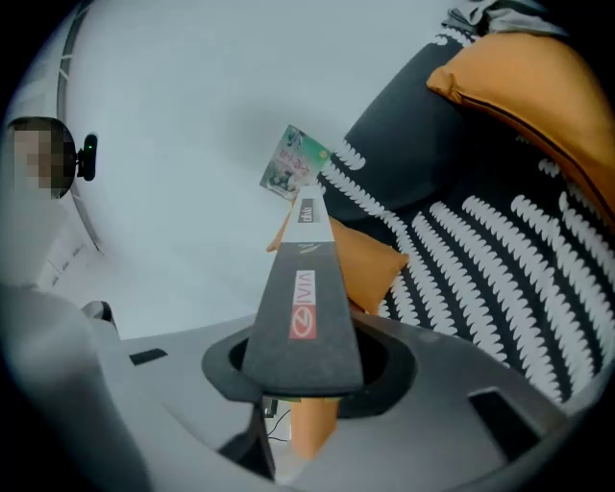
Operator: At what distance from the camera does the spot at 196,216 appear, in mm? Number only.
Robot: 582
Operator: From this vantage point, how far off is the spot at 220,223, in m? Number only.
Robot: 0.604
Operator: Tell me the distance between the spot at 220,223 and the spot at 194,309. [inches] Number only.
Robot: 20.7
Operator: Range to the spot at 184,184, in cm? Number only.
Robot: 47.7
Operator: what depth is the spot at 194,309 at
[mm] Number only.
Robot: 644
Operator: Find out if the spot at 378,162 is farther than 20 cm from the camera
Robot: Yep.
